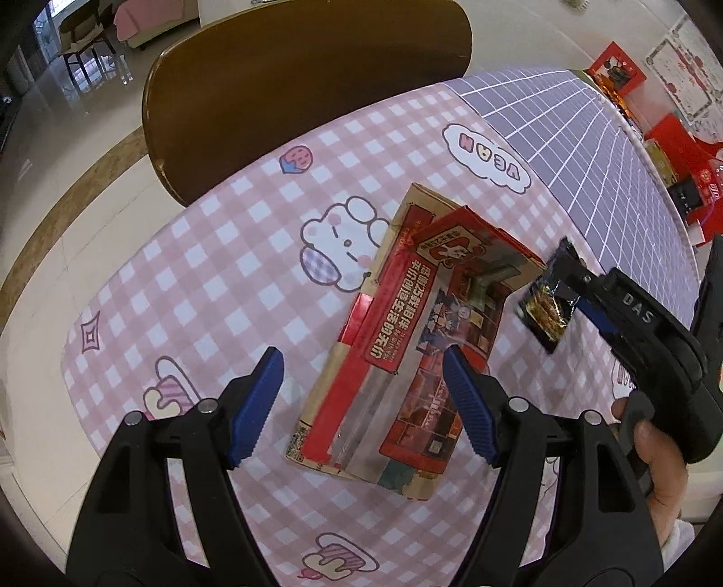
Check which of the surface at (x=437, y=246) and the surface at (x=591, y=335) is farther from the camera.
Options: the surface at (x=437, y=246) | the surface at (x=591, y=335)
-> the surface at (x=591, y=335)
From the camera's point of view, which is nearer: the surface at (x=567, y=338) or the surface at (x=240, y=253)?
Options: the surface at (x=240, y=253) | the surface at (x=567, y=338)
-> the surface at (x=240, y=253)
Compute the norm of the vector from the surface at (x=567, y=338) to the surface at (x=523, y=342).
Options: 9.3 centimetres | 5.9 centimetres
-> 5.9 centimetres
